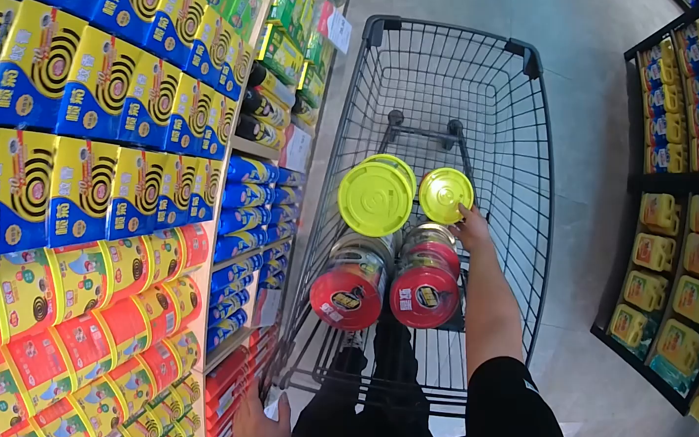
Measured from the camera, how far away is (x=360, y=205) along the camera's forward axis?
564mm

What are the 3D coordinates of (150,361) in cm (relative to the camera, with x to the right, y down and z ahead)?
(-40.7, 29.5, 47.6)

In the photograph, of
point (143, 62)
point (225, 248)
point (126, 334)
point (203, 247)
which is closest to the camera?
point (143, 62)

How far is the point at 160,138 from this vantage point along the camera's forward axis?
39.2 centimetres

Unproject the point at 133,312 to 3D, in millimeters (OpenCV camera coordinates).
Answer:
(-391, 170, 430)

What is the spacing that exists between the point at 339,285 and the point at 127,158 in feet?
1.348

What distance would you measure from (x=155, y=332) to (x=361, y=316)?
0.409m

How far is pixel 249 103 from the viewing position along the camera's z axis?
634 mm

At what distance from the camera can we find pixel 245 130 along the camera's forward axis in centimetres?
64.6

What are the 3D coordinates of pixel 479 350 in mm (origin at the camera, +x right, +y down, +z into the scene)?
(190, 184, 375)

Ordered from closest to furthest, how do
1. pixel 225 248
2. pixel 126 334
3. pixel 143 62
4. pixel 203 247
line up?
1. pixel 143 62
2. pixel 126 334
3. pixel 203 247
4. pixel 225 248

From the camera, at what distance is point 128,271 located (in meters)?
0.379

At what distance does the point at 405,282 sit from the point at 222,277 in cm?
43.9

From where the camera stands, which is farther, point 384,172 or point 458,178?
point 458,178

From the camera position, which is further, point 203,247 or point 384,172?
point 203,247

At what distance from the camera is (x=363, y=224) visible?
574 mm

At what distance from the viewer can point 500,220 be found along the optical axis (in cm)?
67.8

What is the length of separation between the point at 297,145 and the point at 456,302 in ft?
2.316

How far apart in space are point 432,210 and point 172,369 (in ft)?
2.375

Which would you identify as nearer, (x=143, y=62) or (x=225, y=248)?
(x=143, y=62)

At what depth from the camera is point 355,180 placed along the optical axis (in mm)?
556

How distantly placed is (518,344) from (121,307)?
651 millimetres

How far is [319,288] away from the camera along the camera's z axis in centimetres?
56.9
